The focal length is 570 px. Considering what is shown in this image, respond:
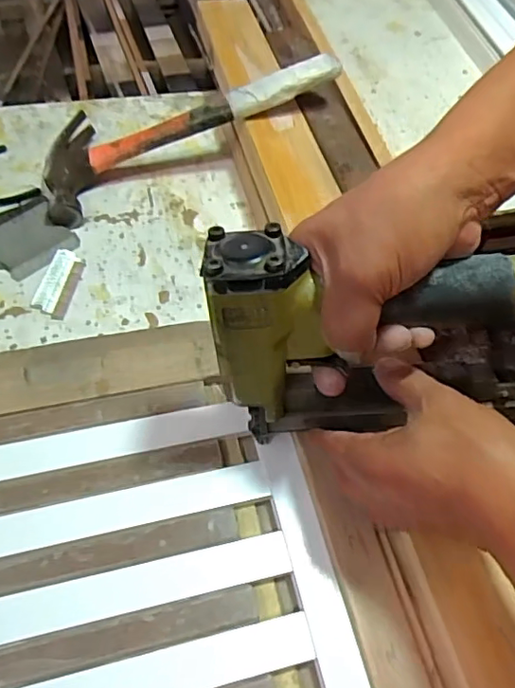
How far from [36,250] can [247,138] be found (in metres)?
0.219

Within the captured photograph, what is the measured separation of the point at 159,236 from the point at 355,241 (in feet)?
1.004

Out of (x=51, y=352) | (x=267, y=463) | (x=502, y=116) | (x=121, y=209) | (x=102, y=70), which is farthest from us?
(x=102, y=70)

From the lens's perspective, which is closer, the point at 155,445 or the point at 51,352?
the point at 155,445

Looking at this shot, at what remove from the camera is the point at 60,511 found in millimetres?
349

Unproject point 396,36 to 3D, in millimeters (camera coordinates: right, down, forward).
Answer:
(188, -417, 764)

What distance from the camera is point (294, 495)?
36.4 cm

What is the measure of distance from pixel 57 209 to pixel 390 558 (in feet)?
1.279

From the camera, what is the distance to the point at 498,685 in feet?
0.925

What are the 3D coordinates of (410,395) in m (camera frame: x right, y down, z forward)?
(0.080, 0.027, 0.298)

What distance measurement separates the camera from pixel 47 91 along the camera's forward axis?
65.20 inches

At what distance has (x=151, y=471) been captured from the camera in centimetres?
36.6

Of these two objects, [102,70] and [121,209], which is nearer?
[121,209]

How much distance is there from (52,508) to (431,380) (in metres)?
0.238

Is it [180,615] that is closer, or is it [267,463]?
[180,615]

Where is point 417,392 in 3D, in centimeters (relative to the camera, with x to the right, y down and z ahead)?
(8.3, 2.5, 29.6)

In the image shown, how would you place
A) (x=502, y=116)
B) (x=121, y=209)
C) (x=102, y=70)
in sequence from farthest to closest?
(x=102, y=70)
(x=121, y=209)
(x=502, y=116)

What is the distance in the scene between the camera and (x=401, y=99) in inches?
26.87

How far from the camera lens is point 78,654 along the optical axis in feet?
1.010

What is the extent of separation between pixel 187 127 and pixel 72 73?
1.505 metres

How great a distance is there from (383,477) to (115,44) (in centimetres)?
194.9

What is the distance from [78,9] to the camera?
74.64 inches

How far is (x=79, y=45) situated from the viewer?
1.811 meters
